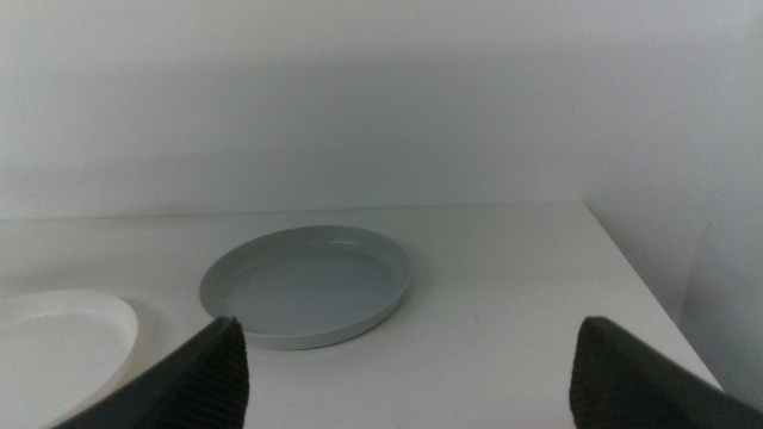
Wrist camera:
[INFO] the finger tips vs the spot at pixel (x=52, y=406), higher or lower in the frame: higher
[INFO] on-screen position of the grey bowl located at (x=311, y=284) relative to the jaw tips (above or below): above
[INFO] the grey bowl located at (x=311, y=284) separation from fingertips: 38.4 centimetres
